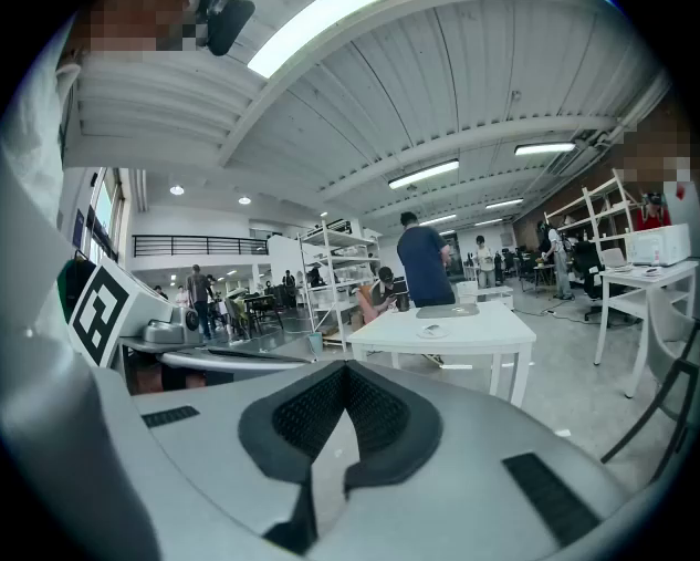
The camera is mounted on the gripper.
Q: Give me the range from the camera to the spot at pixel 330,351. Use centimetres.
A: 251 cm
Q: Is the spot at pixel 434,329 or is the spot at pixel 385,313 the farther one from the camera?
A: The spot at pixel 385,313
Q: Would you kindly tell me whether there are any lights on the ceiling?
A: Yes, there are.
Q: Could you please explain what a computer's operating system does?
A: It manages the computer's hardware and lets other programs run on it.
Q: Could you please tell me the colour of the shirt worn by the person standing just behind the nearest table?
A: The shirt is dark blue.
Q: I'd like the distance from the camera to the spot at pixel 263,231. Use centimetres.
A: 834 cm
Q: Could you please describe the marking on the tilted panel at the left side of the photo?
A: It has a black-and-white square marker pattern, similar to a printed tag.
Q: Please report the distance between the lens and the spot at pixel 484,220. Use centimetres.
A: 483 cm
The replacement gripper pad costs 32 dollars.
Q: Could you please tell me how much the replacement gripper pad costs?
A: 32 dollars.
